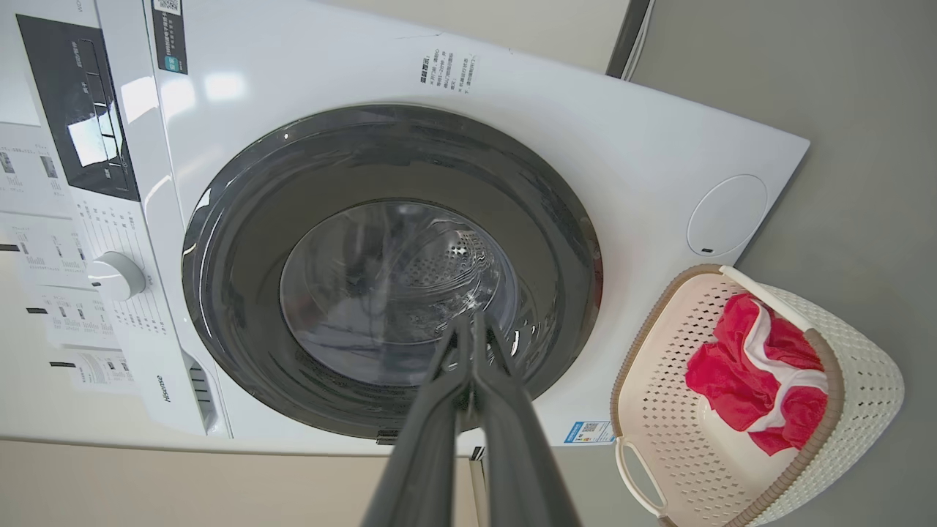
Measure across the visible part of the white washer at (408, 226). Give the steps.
True size ≈ 89.1 cm
Edge pixels: (82, 226), (756, 226)
Apparent size = 756 - 82 = 674 px
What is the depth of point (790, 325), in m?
0.375
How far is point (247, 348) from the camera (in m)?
0.480
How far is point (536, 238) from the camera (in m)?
0.432
